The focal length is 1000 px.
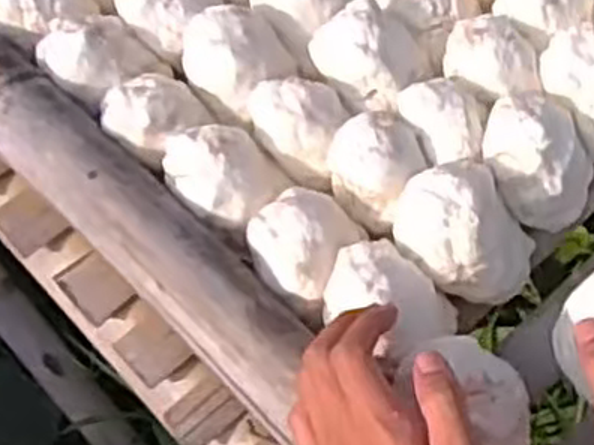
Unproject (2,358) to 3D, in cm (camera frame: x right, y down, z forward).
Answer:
(-36.9, 17.1, 128.1)

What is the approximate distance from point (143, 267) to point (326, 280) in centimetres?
11.1

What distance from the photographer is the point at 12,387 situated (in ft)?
4.219

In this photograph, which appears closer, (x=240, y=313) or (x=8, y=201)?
(x=240, y=313)

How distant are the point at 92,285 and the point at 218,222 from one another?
11.1cm

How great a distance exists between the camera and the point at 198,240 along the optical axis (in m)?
0.616

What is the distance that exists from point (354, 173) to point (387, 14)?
127 millimetres

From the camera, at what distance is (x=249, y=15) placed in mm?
678

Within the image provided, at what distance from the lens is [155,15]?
2.260 ft

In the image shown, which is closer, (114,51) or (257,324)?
(257,324)

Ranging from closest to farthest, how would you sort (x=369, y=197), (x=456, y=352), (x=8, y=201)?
(x=456, y=352) < (x=369, y=197) < (x=8, y=201)

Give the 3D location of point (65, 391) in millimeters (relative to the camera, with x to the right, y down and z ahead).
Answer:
(-270, 198, 1189)

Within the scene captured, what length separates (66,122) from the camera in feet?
2.152

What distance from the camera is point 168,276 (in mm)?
602

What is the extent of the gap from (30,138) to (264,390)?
224 millimetres

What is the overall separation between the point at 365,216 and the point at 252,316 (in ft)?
0.362

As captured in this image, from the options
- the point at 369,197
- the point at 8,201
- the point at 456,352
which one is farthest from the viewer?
the point at 8,201

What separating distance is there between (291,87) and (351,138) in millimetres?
53

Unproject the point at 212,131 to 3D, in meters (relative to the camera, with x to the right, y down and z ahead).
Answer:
(-0.054, -0.058, 0.640)

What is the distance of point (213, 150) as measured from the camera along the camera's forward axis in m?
0.632

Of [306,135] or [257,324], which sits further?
[306,135]

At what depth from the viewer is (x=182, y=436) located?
0.644m

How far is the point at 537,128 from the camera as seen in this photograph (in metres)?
0.635
